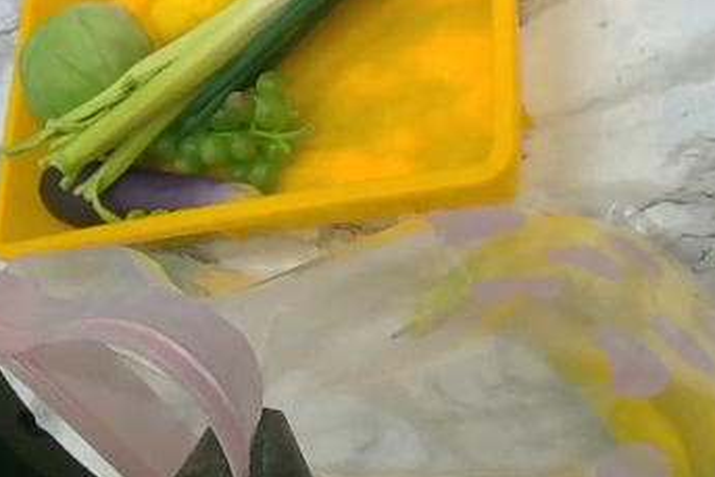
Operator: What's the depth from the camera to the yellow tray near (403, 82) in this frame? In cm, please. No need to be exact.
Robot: approx. 50 centimeters
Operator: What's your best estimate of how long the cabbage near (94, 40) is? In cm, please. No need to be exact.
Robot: approx. 9 centimeters
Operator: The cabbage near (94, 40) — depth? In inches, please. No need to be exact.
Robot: approx. 21 inches
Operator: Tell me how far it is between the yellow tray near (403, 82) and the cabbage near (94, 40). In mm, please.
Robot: approx. 206 millimeters
